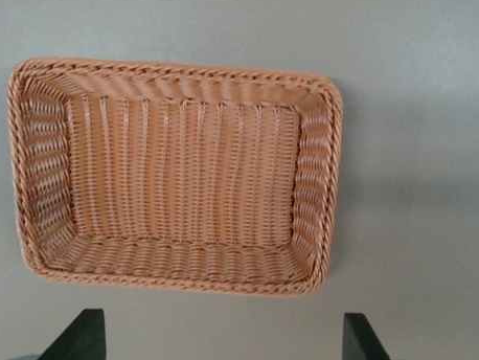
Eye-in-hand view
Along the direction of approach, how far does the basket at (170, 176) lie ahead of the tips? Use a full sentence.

The gripper's remaining advance to be level with the basket at (170, 176) is 33.0 cm.

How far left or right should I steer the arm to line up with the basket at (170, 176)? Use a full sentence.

Centering the tool tip on the basket at (170, 176) calls for a sideways translation of 8.6 cm left.

